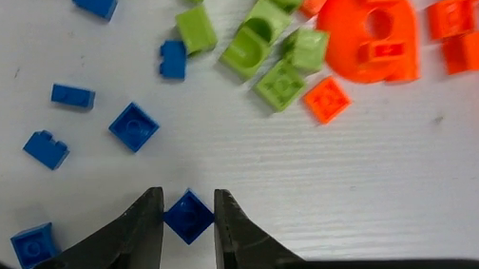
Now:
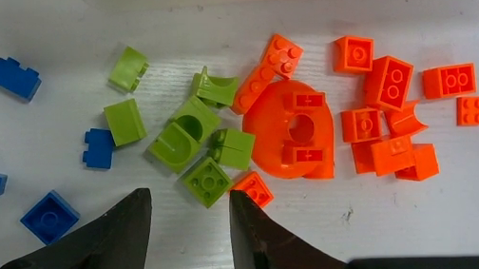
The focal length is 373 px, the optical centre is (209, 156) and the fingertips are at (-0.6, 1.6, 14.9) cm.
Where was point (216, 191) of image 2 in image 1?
[289, 94]
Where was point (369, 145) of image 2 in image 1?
[461, 39]
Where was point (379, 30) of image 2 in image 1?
out of view
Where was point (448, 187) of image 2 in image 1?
out of view
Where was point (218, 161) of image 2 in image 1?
[290, 63]
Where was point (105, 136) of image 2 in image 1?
[179, 48]
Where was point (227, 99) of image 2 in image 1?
out of view
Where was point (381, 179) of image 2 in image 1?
out of view
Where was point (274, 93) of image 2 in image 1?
out of view
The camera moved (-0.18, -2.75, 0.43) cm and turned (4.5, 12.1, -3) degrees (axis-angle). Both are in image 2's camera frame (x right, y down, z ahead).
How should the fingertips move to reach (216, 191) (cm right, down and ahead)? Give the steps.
Same point in image 1: (289, 94)
Lens distortion: small
Without the rotation = (289, 94) rotated by (-4.5, -12.1, 3) degrees = (211, 127)
Shift in y = 127 − 191 = -64 px
Pixels from centre = 127 − 156 = -29 px
Depth = (focal length × move down − pixels from centre × move ahead) ÷ shift = (373 × (-2.75) − (-29) × 0.43) ÷ (-64) = (-1025.75 − (-12.47)) ÷ (-64) = -1013.28 ÷ (-64) = 15.8 cm
Right of the camera = (x − centre x) × depth ÷ focal length = (216 − 209) × 15.8 ÷ 373 = 0.3 cm
Down from the camera = (y − centre y) × depth ÷ focal length = (191 − 156) × 15.8 ÷ 373 = 1.5 cm
From the fingertips = (right, down, depth) − fingertips = (0.3, 1.5, 15.8) − (-0.6, 1.6, 14.9) = (0.9, -0.1, 0.9) cm
Between the fingers? maybe
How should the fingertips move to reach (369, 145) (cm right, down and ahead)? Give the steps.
Same point in image 1: (461, 39)
Lens distortion: small
Without the rotation = (461, 39) rotated by (-4.5, -12.1, 3) degrees = (360, 91)
Shift in y = 91 − 145 = -54 px
Pixels from centre = 91 − 156 = -65 px
Depth = (focal length × move down − pixels from centre × move ahead) ÷ shift = (373 × (-2.75) − (-65) × 0.43) ÷ (-54) = (-1025.75 − (-27.95)) ÷ (-54) = -997.8 ÷ (-54) = 18.5 cm
Right of the camera = (x − centre x) × depth ÷ focal length = (369 − 209) × 18.5 ÷ 373 = 7.9 cm
Down from the camera = (y − centre y) × depth ÷ focal length = (145 − 156) × 18.5 ÷ 373 = -0.5 cm
From the fingertips = (right, down, depth) − fingertips = (7.9, -0.5, 18.5) − (-0.6, 1.6, 14.9) = (8.5, -2.1, 3.6) cm
Between the fingers? no
